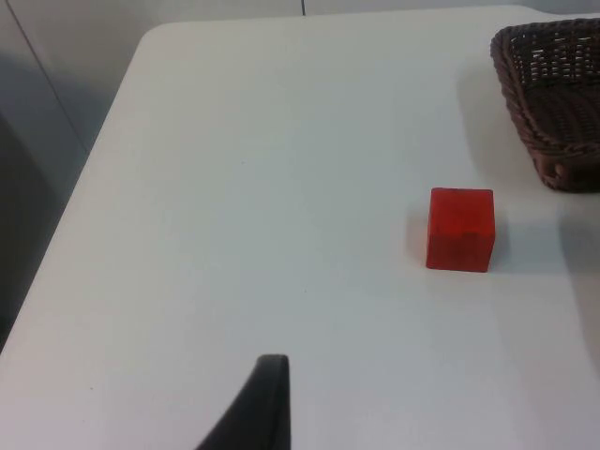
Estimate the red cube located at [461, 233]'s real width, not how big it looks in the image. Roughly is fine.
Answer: 5 cm.
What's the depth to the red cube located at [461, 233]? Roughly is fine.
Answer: 44 cm.
